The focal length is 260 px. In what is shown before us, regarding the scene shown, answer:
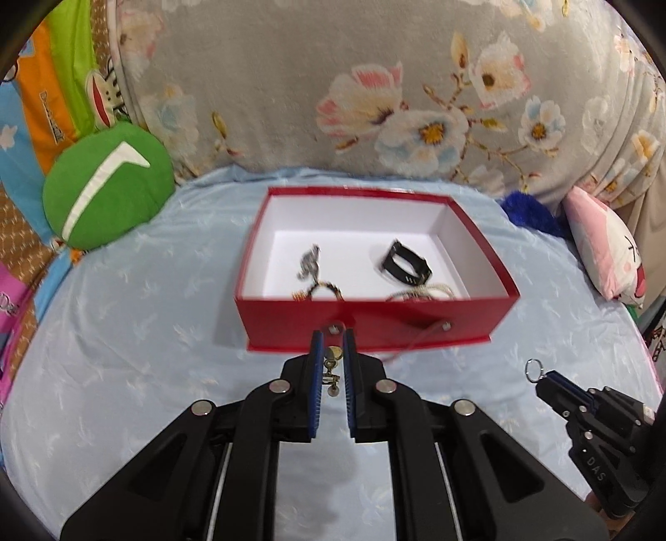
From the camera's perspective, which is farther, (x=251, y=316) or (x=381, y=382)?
(x=251, y=316)

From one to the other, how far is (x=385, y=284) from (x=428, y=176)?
0.381m

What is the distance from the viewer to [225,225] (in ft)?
1.526

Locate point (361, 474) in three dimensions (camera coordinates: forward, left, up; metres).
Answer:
(0.187, -0.027, -0.196)

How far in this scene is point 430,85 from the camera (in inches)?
15.62

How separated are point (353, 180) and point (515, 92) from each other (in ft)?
1.558

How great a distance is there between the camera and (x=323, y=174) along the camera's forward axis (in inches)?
23.41

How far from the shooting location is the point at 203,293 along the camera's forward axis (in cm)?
34.1

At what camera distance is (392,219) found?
45.2 cm

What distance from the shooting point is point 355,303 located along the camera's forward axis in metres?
0.232

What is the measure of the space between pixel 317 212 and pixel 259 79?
309mm

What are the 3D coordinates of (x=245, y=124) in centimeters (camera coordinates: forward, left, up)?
(47.1, 19.1, 32.0)

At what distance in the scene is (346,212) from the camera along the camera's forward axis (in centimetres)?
43.9

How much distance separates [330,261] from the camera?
0.407m

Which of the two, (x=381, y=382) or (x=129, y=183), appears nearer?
(x=381, y=382)

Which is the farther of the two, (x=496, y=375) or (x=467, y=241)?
(x=467, y=241)

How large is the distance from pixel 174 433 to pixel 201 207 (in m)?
0.541

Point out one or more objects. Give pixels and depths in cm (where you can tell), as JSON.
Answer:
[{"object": "black band", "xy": [406, 264]}, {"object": "pink pillow", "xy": [603, 246]}, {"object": "green round cushion", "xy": [106, 189]}, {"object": "beaded bracelet", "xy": [328, 286]}, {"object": "small gold earring", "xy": [331, 368]}, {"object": "floral grey quilt", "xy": [374, 83], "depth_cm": 40.6}]
